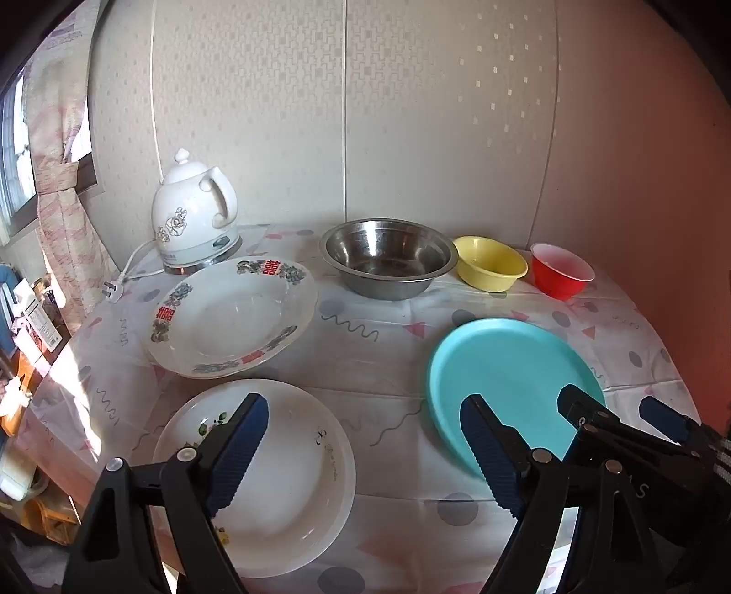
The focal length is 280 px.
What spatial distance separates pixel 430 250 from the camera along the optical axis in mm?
380

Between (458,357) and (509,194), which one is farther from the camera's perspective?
(509,194)

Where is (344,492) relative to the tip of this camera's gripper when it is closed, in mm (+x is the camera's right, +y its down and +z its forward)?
(-12, 73, 21)

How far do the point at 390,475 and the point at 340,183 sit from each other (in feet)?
1.523

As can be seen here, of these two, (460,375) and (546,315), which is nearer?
(460,375)

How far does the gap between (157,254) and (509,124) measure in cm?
72.1

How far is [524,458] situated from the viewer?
67mm

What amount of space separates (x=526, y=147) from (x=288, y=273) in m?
0.485

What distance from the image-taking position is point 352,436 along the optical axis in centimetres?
20.9

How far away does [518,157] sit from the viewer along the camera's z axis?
1.336 feet

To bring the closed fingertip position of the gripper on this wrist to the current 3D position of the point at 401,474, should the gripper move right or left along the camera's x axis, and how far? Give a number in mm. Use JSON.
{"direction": "right", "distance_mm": 28}

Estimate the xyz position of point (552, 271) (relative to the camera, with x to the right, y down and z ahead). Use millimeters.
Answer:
(266, -68, 328)

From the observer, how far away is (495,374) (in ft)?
0.833

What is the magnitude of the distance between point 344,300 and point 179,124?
49.2 cm

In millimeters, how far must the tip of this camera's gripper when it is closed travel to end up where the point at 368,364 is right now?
135

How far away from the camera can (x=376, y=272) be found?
1.281 ft

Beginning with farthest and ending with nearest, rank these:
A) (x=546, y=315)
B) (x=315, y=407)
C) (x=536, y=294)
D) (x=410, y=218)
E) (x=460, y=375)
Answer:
(x=410, y=218)
(x=536, y=294)
(x=546, y=315)
(x=460, y=375)
(x=315, y=407)

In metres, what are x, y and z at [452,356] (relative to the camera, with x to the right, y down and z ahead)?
(0.090, 0.037, 0.271)

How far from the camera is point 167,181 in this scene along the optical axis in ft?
1.054

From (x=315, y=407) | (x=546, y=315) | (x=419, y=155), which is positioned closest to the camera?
(x=315, y=407)

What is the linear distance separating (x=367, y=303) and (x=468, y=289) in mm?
144

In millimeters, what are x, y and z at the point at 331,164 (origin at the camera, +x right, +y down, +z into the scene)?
(-58, -276, 443)

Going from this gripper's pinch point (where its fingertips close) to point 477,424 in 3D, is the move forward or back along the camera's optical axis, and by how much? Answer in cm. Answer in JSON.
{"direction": "back", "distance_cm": 3.9}

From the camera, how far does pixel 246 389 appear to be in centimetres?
21.1

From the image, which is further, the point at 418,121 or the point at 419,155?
the point at 419,155

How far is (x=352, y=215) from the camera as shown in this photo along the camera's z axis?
0.510m
